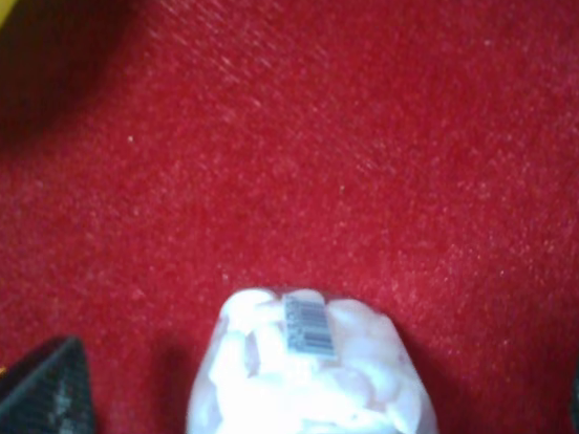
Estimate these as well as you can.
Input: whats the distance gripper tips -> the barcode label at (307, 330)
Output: 1.0 centimetres
